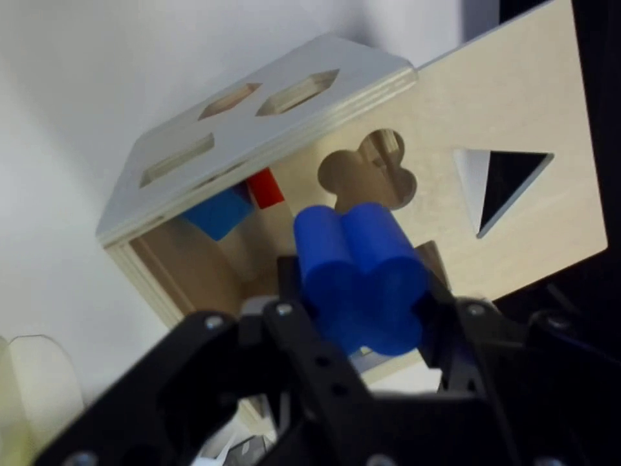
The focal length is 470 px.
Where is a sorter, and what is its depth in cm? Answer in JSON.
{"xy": [239, 132], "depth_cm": 21.1}
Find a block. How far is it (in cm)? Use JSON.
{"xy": [362, 285], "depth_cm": 14.0}
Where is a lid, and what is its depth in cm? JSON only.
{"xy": [459, 120], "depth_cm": 19.8}
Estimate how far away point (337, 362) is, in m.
0.096
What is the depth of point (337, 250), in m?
0.144
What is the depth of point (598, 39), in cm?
106.8
